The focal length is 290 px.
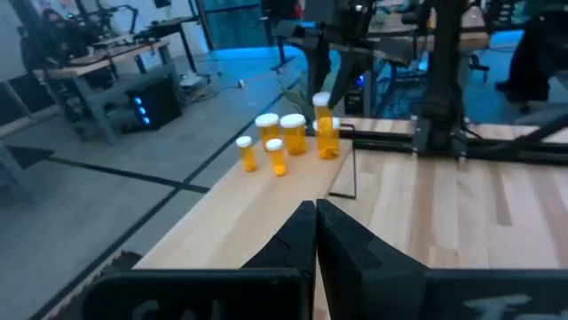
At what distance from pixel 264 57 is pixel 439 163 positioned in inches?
192.11

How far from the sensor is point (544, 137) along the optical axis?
0.61 m

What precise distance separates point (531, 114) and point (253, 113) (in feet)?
8.62

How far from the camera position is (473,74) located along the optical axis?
3.29 m

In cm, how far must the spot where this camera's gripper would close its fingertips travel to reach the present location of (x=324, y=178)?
37.3

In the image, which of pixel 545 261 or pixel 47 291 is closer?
pixel 545 261

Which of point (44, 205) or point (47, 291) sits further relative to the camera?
point (44, 205)

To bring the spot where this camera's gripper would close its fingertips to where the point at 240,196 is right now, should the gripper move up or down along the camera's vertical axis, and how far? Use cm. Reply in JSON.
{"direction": "down", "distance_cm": 3.5}

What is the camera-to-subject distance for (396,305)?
0.04 m

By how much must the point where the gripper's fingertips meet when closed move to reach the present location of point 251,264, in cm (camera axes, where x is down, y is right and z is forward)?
(0.2, -1.8, -4.9)

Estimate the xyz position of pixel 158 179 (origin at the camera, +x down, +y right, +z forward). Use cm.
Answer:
(13.8, -110.0, 245.4)

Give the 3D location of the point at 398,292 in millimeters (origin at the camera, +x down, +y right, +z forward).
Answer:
(19, 17, 43)

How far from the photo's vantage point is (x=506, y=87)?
276.3cm

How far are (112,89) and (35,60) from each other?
1.09m

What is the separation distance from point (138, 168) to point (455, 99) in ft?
8.83

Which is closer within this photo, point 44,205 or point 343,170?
point 343,170

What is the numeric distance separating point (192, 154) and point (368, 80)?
171.3 centimetres

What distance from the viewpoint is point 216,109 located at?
361.1 centimetres

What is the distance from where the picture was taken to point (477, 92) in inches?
113.55

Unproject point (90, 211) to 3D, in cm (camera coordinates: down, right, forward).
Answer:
(37.4, -153.0, 221.3)

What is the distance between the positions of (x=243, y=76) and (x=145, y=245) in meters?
3.43

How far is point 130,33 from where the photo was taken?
3.90m

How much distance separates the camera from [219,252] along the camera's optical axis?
0.38m

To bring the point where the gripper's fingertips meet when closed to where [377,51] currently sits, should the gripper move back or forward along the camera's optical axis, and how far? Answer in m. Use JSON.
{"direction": "forward", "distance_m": 0.227}

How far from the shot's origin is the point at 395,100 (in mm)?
2660

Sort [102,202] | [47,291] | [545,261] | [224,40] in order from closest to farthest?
1. [545,261]
2. [47,291]
3. [102,202]
4. [224,40]

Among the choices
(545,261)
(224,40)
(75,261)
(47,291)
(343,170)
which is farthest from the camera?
(224,40)
